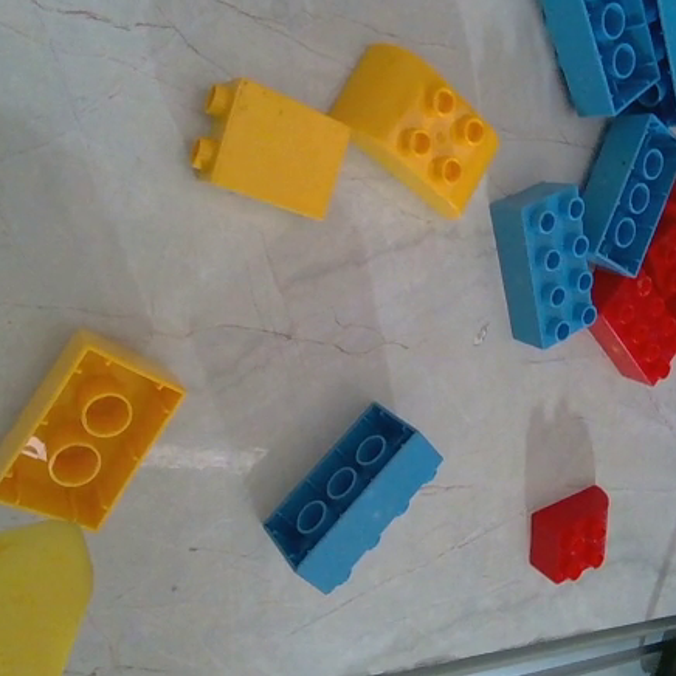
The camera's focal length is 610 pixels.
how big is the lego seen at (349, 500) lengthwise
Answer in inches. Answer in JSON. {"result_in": 2.5}
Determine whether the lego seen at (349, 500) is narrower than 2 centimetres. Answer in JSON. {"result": false}
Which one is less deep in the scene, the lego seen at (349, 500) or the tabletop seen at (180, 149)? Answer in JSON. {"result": "tabletop"}
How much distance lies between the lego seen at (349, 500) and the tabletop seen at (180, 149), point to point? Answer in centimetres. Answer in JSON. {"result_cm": 12.8}
